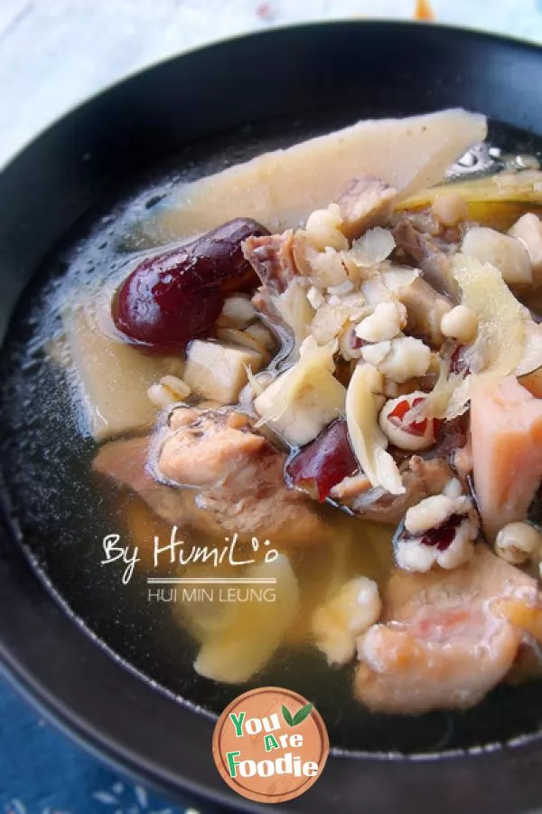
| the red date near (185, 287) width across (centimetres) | 1.6 |
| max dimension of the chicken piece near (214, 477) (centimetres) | 4.1 |
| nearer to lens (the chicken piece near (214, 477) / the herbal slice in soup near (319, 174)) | chicken piece |
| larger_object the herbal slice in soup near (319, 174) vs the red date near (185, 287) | herbal slice in soup |
